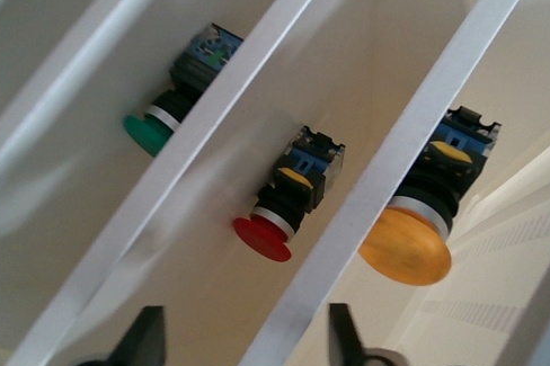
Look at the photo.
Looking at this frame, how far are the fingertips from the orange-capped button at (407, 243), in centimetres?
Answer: 6.7
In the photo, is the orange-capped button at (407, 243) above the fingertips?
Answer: yes
